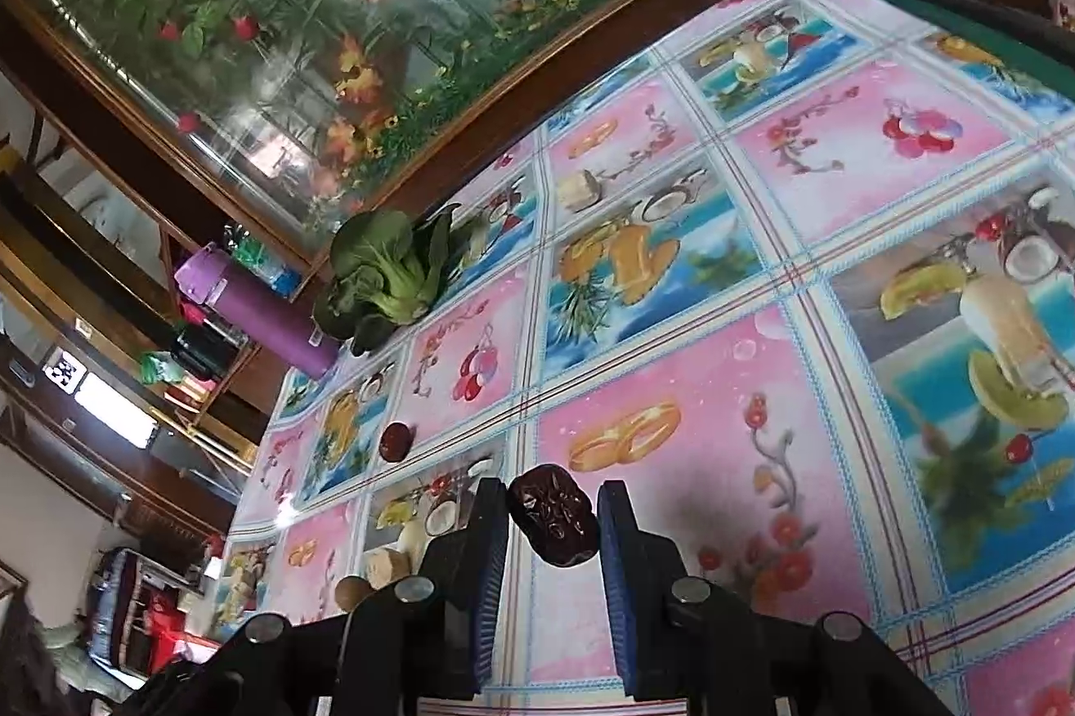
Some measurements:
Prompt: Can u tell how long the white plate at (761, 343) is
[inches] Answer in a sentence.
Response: I can't tell, because I don't see any white plate.

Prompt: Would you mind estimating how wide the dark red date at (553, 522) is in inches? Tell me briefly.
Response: About 0.7 in.

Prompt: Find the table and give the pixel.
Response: (844, 341)

